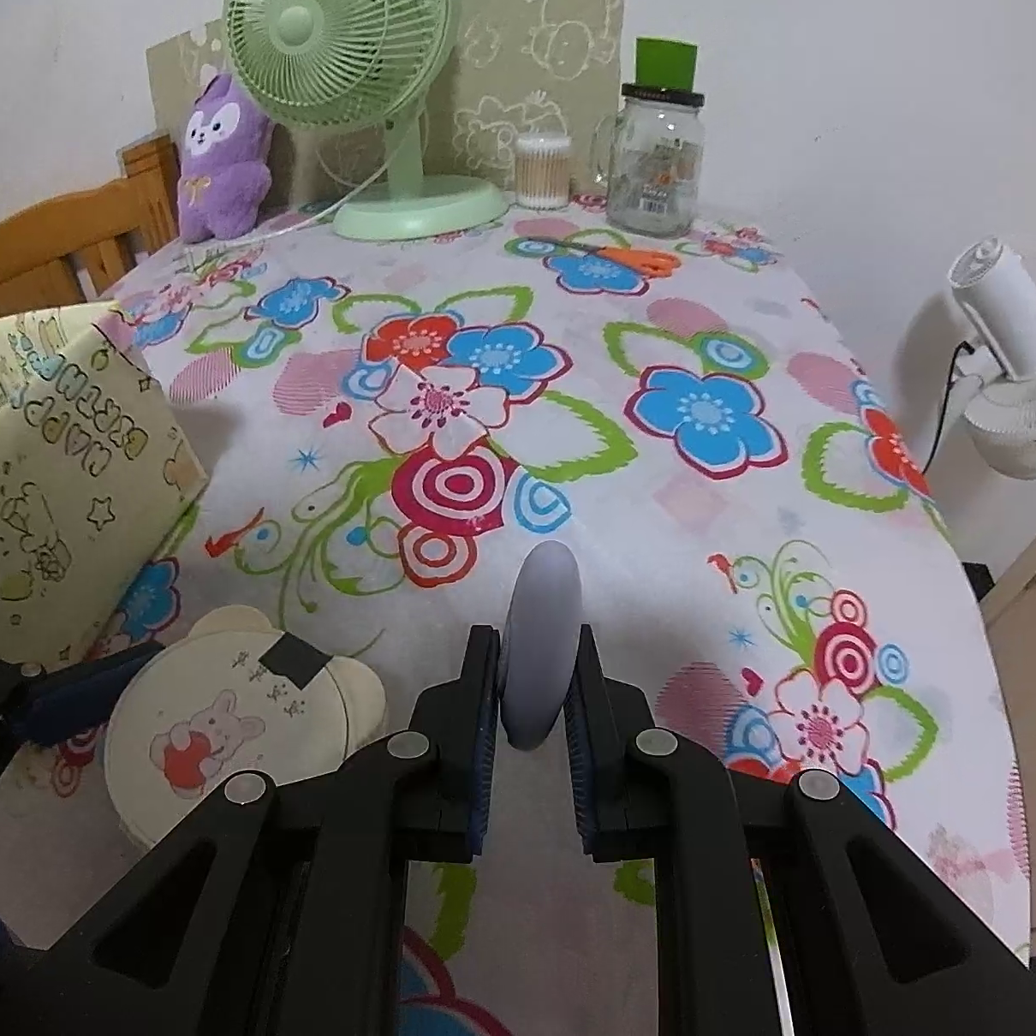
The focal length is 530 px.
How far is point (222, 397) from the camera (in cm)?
25.5
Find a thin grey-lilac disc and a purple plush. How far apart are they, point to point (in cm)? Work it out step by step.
Thin grey-lilac disc: pixel (543, 643), depth ≈ 9.1 cm
Purple plush: pixel (224, 157), depth ≈ 40.2 cm
Difference in the image plane ≈ 51.8 cm
Depth difference = 40.2 − 9.1 = 31.1 cm
Straight-line distance = √(difference in the image plane² + depth difference²) = √(51.8² + 31.1²) = 60.4 cm
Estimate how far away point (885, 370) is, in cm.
61.4
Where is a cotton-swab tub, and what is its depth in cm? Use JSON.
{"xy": [543, 170], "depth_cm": 43.3}
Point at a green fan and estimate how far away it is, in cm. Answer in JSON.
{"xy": [359, 75], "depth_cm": 27.3}
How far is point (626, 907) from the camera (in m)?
0.11
